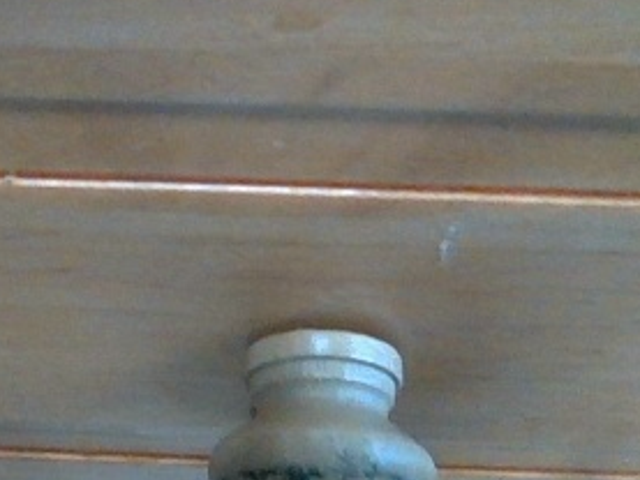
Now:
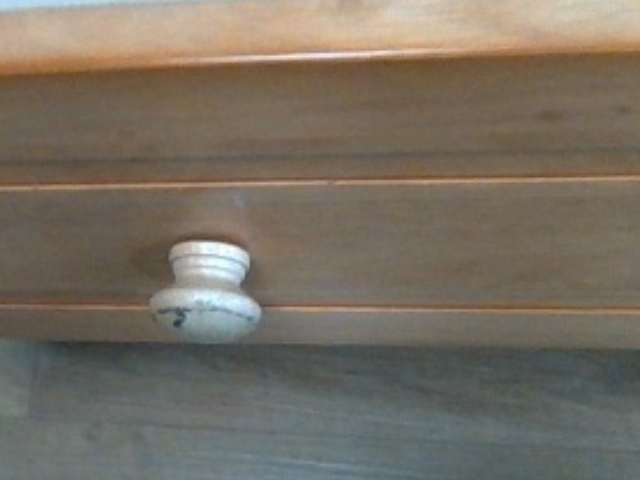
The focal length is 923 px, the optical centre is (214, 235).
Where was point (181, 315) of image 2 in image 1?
moved
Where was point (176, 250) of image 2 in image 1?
moved
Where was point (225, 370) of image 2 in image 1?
out of view
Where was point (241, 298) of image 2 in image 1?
moved
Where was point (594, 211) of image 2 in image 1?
out of view
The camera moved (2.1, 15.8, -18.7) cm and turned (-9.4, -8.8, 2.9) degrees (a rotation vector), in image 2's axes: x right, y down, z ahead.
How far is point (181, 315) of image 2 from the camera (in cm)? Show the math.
Same point in image 1: it moved, so can't triangulate
Estimated depth ≈ 20.3 cm
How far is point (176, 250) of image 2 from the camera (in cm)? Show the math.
Same point in image 1: it moved, so can't triangulate
Estimated depth ≈ 21.2 cm
